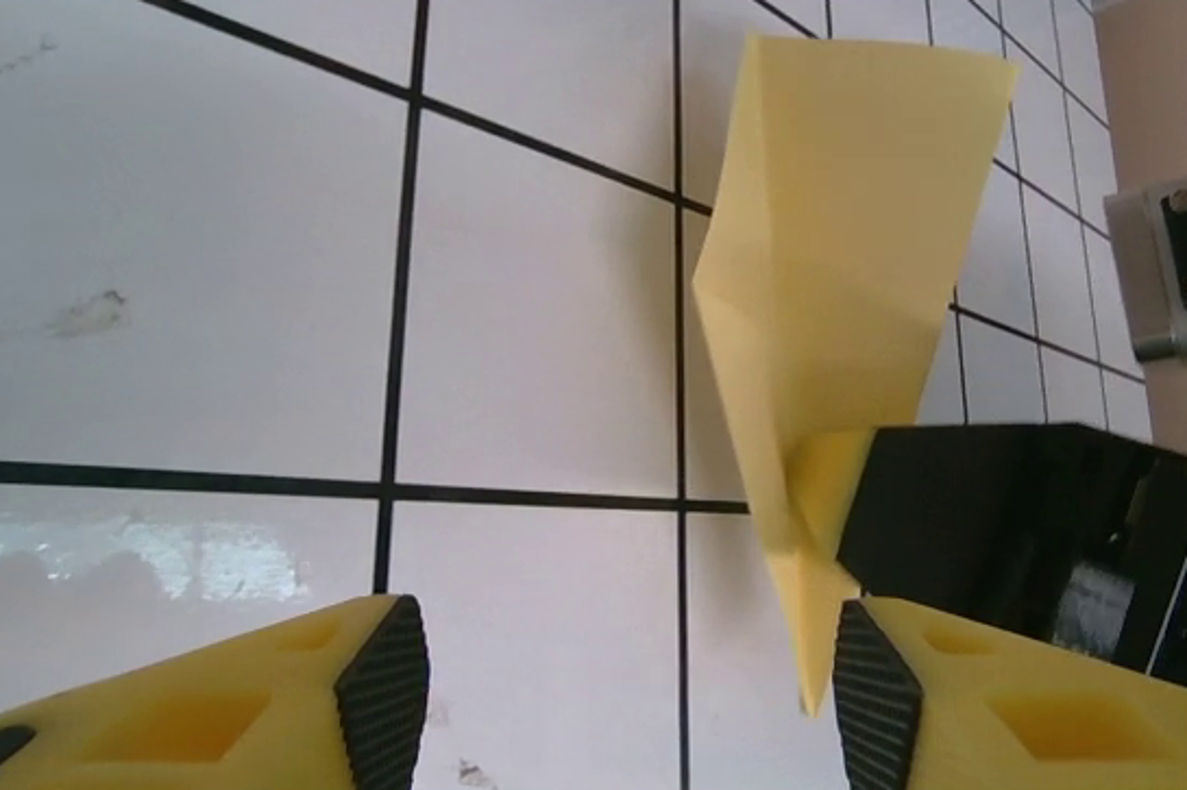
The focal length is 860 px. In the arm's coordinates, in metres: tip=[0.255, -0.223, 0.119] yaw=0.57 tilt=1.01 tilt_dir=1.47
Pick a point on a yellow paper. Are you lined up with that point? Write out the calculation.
Yellow paper: at (863, 142)
Going straight down, the gripper lands at: (232, 598)
Gap right in the image ≈ 0.131 m
Gap up in the image ≈ 0.121 m
Image right, in the arm's axes = (cos(yaw), sin(yaw)) = (cos(0.57), sin(0.57)) = (0.842, 0.540)
Image up, in the arm's axes = (-sin(yaw), cos(yaw)) = (-0.540, 0.842)
Move = gap right * image right + gap up * image up = 0.131 * (0.842, 0.540) + 0.121 * (-0.540, 0.842) = (0.045, 0.173) m
Target = tip + move = (0.255, -0.223) + (0.045, 0.173) = (0.300, -0.050) m
Distance to move = sqrt(0.045^2 + 0.173^2) = 0.179 m
Lined up (within 0.02 m)? 0.179 >= 0.02, so no
